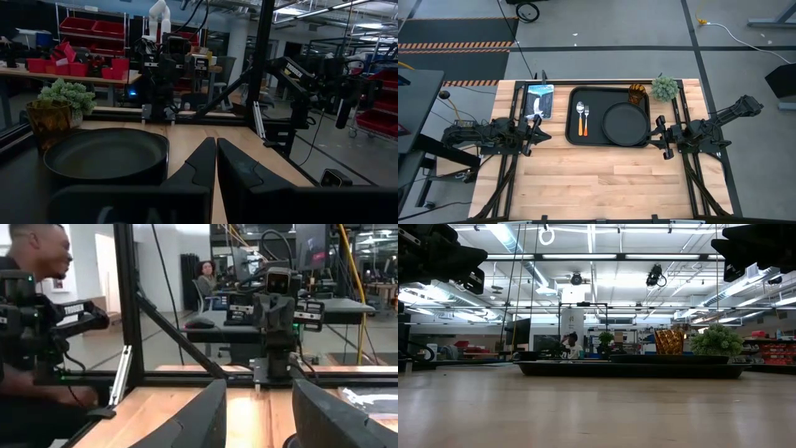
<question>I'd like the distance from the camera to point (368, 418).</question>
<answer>Roughly 6.8 centimeters.</answer>
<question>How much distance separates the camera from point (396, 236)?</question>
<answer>Around 469.6 centimeters.</answer>
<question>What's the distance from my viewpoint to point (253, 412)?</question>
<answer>The camera is 59.8 centimeters from point (253, 412).</answer>
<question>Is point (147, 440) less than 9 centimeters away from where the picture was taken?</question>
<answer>Yes.</answer>
